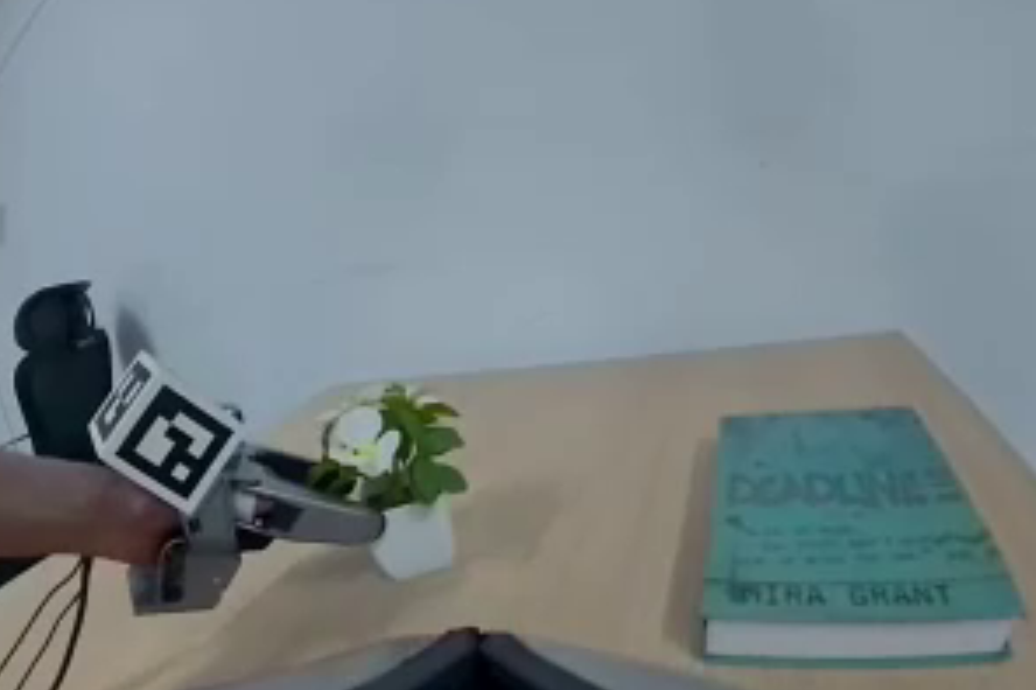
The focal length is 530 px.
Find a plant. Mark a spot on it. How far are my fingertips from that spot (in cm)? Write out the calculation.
Where the fingertips would meet: at (450, 632), depth: about 10.7 cm
Plant: at (390, 443), depth: about 35.9 cm
Ahead = object depth - fingertip depth = 35.9 - 10.7 = 25.2 cm
Right of the fingertips: about -5.7 cm
Down from the fingertips: about -1.2 cm
Straight-line distance = sqrt(ahead^2 + right^2 + down^2) = sqrt(25.2^2 + (-5.7)^2 + (-1.2)^2) = 25.9 cm
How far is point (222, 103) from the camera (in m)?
0.986
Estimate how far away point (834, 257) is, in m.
0.654
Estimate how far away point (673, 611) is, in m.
0.298
